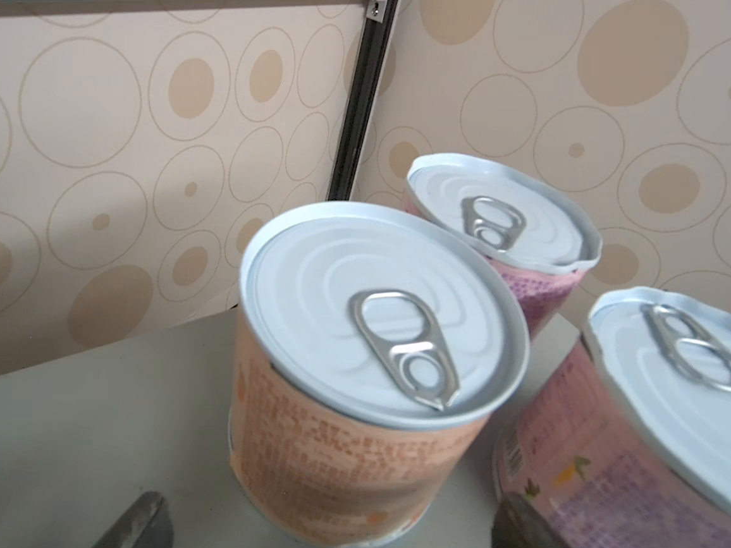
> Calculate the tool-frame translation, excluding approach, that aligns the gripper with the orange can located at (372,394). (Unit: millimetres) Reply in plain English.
The alignment correction needed for the orange can located at (372,394) in the end effector's frame is 9 millimetres to the right and 27 millimetres up.
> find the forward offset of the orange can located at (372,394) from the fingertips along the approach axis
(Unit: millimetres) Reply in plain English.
Only counting the approach direction, the orange can located at (372,394) is forward of the fingertip plane by 7 millimetres.
